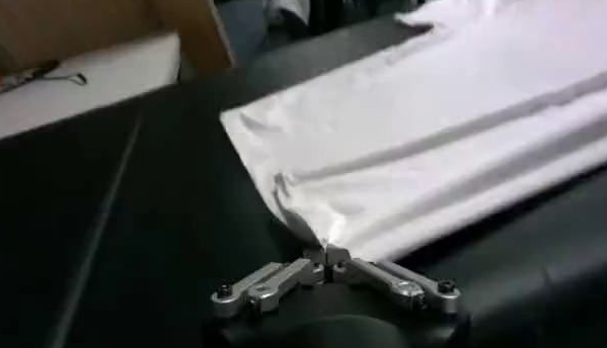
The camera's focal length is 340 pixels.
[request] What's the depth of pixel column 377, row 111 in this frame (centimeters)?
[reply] 38.0 cm
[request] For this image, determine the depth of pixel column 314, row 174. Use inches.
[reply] 12.1 in
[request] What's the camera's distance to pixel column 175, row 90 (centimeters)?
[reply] 61.3 cm
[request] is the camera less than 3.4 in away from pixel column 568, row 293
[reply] no
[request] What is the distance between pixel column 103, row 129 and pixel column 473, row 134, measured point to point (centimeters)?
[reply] 54.7 cm
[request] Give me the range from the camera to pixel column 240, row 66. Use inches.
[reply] 24.9 in
